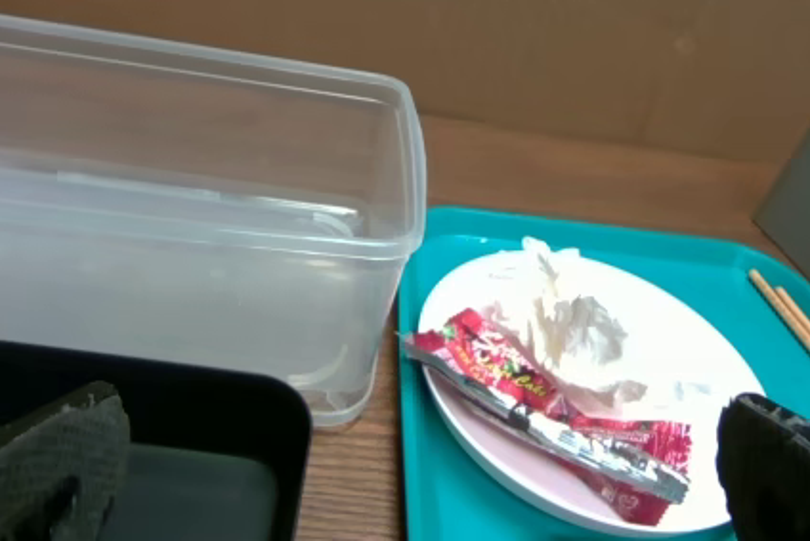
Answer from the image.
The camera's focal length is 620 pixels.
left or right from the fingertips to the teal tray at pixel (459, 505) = right
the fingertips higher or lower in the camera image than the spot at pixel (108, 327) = lower
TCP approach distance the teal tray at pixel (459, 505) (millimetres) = 111
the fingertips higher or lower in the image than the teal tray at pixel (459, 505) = higher
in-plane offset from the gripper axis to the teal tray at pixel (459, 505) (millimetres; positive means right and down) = 15, 164
